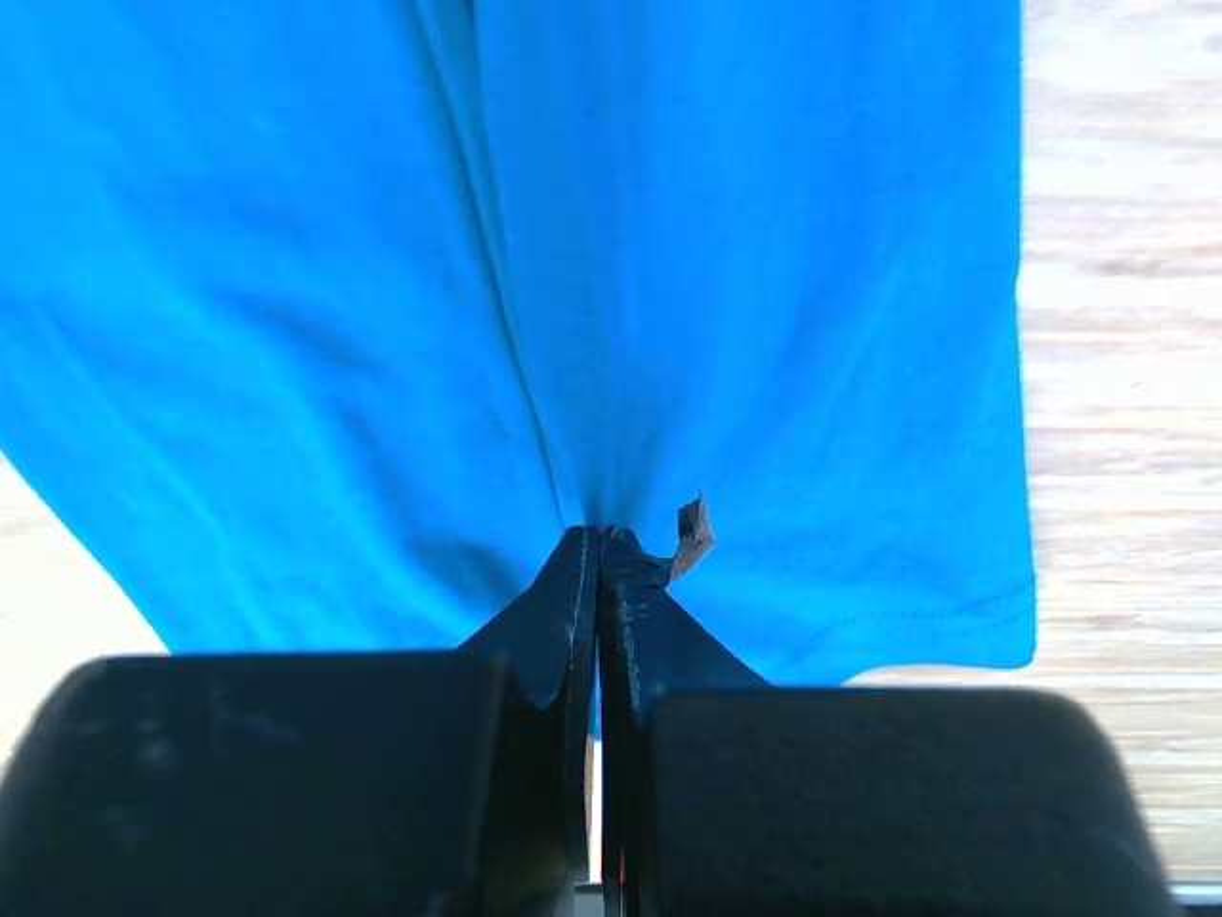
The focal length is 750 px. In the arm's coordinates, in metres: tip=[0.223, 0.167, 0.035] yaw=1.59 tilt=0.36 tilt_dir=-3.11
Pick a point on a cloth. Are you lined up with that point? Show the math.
Cloth: pixel (388, 291)
Spot straight below the gripper: (602, 498)
Error right in the picture: about -0.041 m
Error up in the picture: about 0.046 m
Picture right, in the arm's axes = (cos(yaw), sin(yaw)) = (cos(1.59), sin(1.59)) = (-0.019, 1.000)
Picture up, in the arm's axes = (-sin(yaw), cos(yaw)) = (-1.000, -0.019)
Move = error right * picture right + error up * picture up = -0.041 * (-0.019, 1.000) + 0.046 * (-1.000, -0.019) = (-0.045, -0.042) m
New position = tip + move = (0.223, 0.167) + (-0.045, -0.042) = (0.178, 0.125) m
Length of the move = sqrt((-0.045)^2 + (-0.042)^2) = 0.062 m
Lined up (within 0.02 m)? 0.062 >= 0.02, so no
